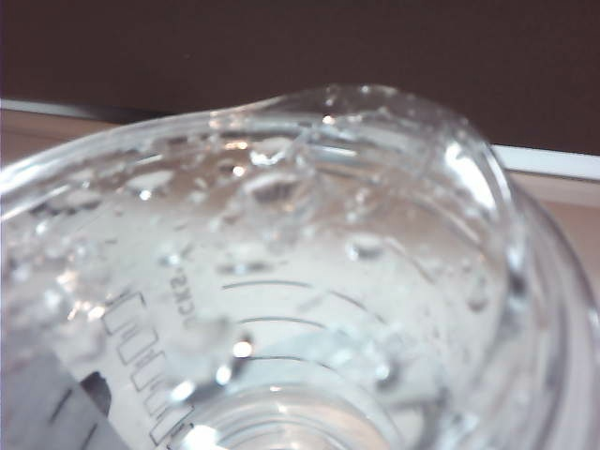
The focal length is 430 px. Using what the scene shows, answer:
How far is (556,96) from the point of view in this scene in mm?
236

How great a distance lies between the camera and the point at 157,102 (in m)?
0.368

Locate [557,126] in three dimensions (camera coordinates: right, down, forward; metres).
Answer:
(0.144, -0.056, 0.245)

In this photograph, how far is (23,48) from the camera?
1.298ft

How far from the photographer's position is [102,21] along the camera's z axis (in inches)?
13.31

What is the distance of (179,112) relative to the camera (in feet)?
1.195

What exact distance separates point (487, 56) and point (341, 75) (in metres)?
0.089

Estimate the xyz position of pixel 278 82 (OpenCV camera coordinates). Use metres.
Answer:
(-0.019, -0.101, 0.304)

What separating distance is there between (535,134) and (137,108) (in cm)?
32.0

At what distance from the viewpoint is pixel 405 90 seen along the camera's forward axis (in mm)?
270

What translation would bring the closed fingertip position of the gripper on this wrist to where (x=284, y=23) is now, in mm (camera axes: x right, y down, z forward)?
(-5, -166, 181)

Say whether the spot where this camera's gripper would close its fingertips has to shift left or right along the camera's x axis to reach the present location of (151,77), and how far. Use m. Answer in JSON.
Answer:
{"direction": "left", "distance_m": 0.118}

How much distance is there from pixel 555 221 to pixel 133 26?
32.2cm

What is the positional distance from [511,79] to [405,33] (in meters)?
0.065

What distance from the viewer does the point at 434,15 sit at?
0.780 feet

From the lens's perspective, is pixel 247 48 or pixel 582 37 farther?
pixel 247 48

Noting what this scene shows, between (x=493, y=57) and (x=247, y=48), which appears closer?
(x=493, y=57)

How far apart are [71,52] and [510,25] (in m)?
0.348

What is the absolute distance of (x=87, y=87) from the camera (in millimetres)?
393

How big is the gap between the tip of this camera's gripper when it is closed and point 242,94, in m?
0.269

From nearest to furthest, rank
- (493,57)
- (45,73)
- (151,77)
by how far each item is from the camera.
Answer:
1. (493,57)
2. (151,77)
3. (45,73)

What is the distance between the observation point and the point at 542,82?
0.235 metres

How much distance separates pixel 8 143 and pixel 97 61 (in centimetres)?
12.5

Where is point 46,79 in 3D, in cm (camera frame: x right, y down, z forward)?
(-24.8, -13.8, 40.9)

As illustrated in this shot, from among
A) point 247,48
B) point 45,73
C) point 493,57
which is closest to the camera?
point 493,57

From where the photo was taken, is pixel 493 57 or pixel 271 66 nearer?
pixel 493 57
